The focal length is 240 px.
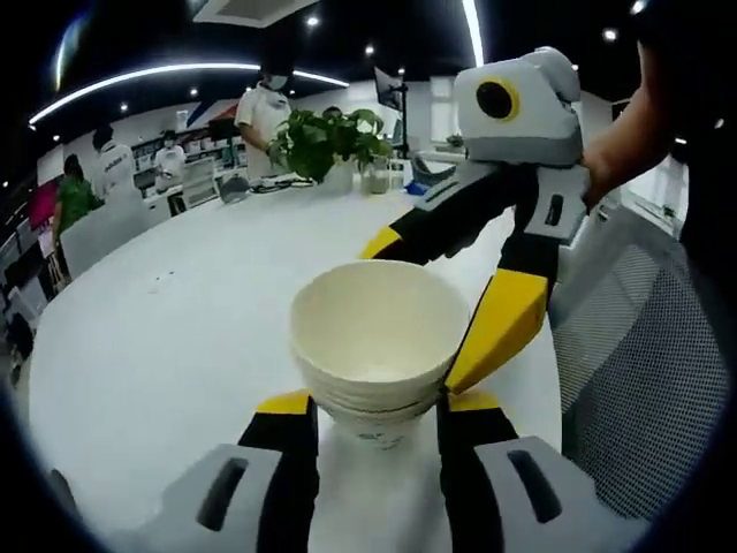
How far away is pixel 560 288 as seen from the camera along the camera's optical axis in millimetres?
258

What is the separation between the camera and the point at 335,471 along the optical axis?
12.4cm

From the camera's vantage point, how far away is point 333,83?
451.2 cm

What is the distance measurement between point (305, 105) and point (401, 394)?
7126mm

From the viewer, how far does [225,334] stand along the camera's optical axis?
0.758 ft

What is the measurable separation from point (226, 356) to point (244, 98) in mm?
1633

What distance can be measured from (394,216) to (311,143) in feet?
1.058

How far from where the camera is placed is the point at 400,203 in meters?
0.644

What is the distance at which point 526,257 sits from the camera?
0.080 m

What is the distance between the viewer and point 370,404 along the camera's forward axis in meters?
0.074

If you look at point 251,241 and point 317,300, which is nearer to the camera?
point 317,300

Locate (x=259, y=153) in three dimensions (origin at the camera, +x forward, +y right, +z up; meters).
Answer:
(1.280, -0.724, 0.772)

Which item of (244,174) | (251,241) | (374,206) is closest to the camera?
(251,241)

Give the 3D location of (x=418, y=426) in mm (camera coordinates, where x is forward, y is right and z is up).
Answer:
(154, 33, -112)

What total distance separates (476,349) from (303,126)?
0.710 m

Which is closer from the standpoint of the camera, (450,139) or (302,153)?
(302,153)

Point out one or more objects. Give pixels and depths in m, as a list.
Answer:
- white bench (173, 334): 0.221 m
- potted plant (328, 141): 0.608 m

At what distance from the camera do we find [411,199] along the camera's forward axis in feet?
2.222
